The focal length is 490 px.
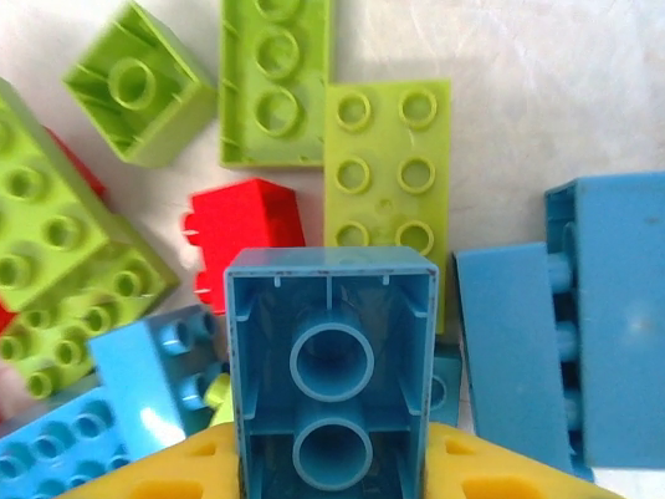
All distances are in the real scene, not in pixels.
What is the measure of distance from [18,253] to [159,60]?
0.068 metres

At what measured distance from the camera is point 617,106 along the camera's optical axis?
13.2 cm

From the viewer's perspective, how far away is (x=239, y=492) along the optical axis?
0.068 metres

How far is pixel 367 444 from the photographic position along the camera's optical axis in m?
0.075

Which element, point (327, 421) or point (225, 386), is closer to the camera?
point (327, 421)

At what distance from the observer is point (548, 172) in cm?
13.5

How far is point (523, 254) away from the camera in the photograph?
0.351ft

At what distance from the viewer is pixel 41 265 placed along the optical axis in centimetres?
12.5

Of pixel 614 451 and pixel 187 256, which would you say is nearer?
pixel 614 451

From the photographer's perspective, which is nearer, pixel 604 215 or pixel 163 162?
pixel 604 215

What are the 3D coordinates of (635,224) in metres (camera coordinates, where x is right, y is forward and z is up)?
(0.063, 0.102, 0.005)

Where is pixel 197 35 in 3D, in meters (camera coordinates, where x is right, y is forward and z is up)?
(-0.043, 0.156, 0.068)

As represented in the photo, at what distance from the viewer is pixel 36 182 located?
0.123m

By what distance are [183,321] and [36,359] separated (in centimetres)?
6.4

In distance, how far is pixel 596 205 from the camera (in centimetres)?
10.4

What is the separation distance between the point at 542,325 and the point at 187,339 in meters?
0.091

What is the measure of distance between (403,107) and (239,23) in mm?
57

